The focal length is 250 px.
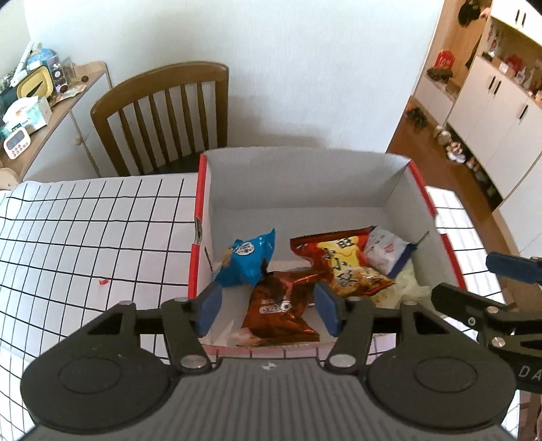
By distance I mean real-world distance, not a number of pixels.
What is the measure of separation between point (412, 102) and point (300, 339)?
288.4cm

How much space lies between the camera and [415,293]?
25.8 centimetres

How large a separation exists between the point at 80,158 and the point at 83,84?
10.86 inches

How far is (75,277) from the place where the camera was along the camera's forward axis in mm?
288

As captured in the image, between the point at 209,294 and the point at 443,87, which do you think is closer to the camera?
the point at 209,294

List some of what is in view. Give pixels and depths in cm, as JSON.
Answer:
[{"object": "wooden chair", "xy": [162, 116], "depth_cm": 76.1}, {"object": "blue pack", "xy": [245, 261], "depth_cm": 26.8}, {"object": "brown Oreo pack", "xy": [277, 309], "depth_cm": 24.5}, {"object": "red-yellow pack", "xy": [342, 261], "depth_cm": 26.4}, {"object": "white-blue pack", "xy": [386, 251], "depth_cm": 30.0}, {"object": "red-edged cardboard box", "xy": [204, 204], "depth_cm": 25.4}]

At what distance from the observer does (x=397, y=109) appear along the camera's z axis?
3.290ft

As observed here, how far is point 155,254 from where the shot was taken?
1.060 feet

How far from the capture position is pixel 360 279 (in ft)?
0.851

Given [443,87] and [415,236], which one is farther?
[443,87]

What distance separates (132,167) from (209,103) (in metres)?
0.356

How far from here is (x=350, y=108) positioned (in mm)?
1002

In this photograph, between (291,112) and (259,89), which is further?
(291,112)

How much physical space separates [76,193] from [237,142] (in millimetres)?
854

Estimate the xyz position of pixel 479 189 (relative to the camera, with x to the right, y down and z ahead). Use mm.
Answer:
(1878, -323, 1653)

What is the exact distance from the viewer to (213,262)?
0.323 m

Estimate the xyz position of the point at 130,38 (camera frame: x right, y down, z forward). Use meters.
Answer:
(-0.496, -0.678, 0.629)

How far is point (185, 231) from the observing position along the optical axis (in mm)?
347
